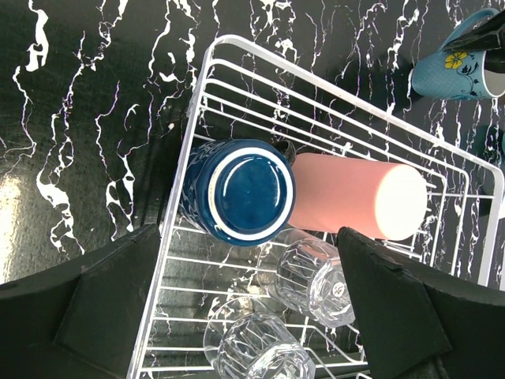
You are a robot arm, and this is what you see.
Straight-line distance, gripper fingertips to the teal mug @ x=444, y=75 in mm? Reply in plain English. Right now, the teal mug @ x=444, y=75 is 414 mm from the gripper tips.
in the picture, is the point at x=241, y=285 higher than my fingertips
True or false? False.
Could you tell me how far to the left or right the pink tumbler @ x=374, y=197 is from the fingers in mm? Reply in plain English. To line the gripper up with the pink tumbler @ x=374, y=197, it needs to move 92 mm to the right.
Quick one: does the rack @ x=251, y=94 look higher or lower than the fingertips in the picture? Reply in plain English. The rack @ x=251, y=94 is higher in the picture.
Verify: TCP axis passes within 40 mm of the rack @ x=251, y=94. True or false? false
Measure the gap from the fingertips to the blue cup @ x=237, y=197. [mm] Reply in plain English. From the fingertips, the distance to the blue cup @ x=237, y=197 comes to 82 mm.
